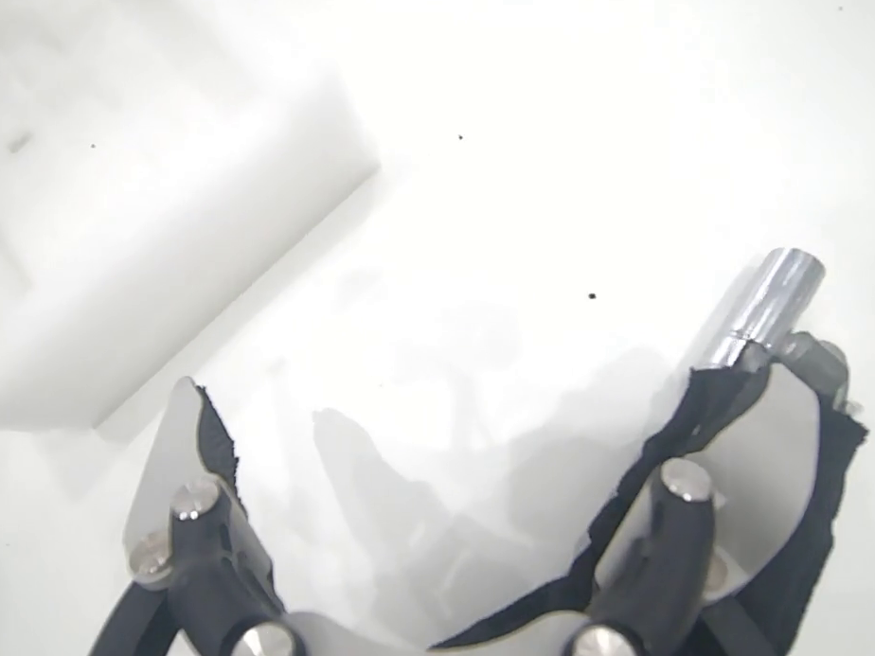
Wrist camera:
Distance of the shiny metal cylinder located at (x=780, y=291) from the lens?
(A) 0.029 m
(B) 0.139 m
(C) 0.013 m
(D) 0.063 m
B
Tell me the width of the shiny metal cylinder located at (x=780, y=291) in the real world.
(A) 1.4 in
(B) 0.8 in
B
